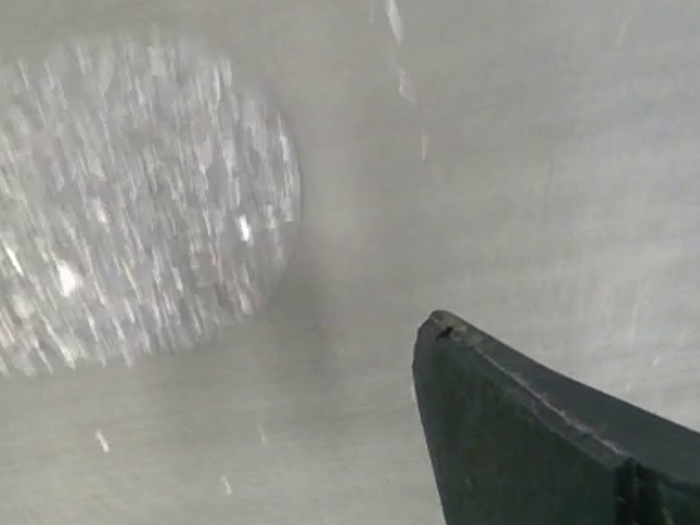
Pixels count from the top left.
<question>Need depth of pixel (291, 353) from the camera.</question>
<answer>11.3 in or so.</answer>
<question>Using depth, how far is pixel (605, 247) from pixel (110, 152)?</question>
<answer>Somewhere around 7.0 in.</answer>
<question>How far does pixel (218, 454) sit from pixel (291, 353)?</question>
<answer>Just about 1.8 in.</answer>
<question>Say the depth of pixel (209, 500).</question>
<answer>Its depth is about 11.4 in.</answer>
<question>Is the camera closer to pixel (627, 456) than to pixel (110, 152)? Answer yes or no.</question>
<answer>Yes</answer>
